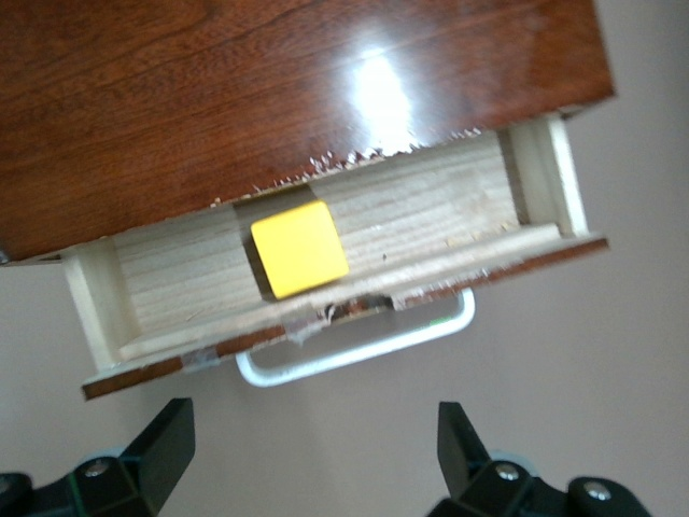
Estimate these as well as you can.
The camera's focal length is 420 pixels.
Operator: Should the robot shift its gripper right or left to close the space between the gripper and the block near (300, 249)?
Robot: left
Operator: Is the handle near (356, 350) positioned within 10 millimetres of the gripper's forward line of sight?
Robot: no
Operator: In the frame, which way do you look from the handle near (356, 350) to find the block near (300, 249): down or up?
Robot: up
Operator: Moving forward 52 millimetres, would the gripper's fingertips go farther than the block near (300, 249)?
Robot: no
